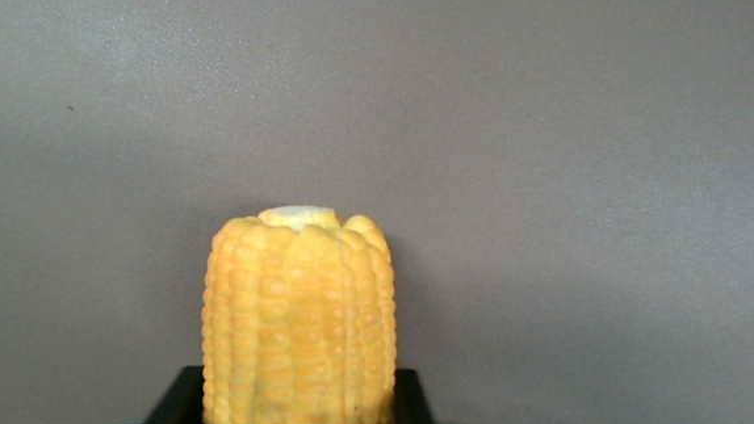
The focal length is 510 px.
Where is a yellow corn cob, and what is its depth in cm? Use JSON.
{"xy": [300, 305], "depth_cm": 11.8}
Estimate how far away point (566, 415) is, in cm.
16.1
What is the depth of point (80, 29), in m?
0.16
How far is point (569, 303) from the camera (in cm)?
16.0
